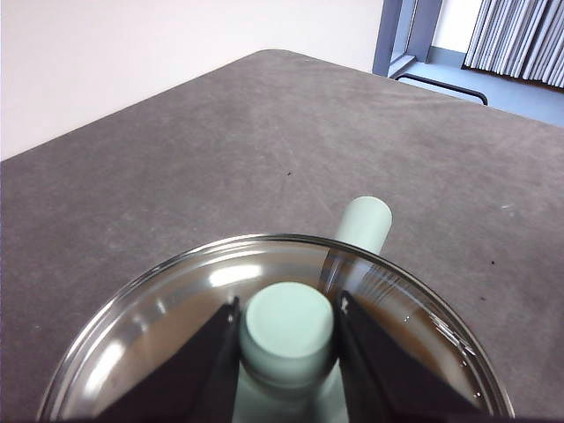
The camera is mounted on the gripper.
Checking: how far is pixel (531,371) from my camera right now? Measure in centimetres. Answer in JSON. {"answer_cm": 31}
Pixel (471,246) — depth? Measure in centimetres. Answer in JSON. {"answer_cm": 41}
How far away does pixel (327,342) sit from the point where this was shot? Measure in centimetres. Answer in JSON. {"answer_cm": 11}
